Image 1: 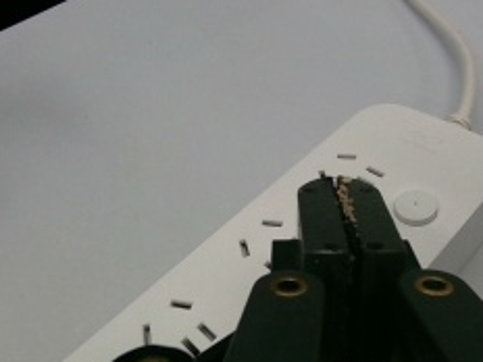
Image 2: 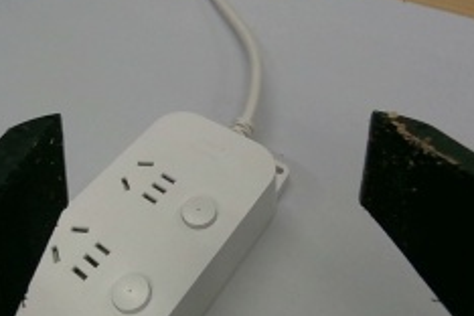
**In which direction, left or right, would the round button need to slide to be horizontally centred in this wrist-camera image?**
Right.

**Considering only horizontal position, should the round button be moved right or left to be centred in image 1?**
Left.

